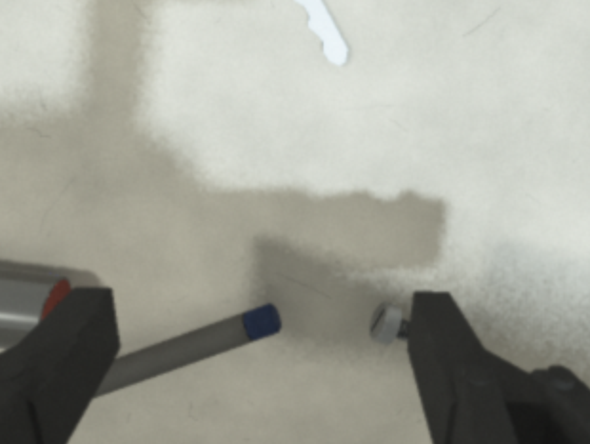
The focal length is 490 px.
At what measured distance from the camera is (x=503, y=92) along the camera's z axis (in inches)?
6.21

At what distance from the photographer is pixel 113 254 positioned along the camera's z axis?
183 mm

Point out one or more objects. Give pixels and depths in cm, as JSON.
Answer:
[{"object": "marker", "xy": [191, 347], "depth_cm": 18.7}, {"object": "bolt", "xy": [389, 324], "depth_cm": 17.8}]

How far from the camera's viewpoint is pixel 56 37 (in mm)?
153

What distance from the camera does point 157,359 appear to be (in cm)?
18.9

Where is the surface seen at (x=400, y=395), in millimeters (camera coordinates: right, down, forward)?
(45, 72, 210)

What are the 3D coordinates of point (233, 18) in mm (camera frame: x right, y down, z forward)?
(-19, -63, 149)

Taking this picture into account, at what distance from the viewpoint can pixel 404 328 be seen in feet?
0.60

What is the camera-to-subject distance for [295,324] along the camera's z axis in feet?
0.64

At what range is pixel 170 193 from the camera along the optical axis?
0.17m

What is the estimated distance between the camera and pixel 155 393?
0.686 feet
